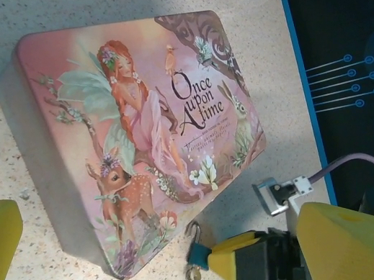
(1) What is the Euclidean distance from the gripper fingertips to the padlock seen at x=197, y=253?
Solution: 283 millimetres.
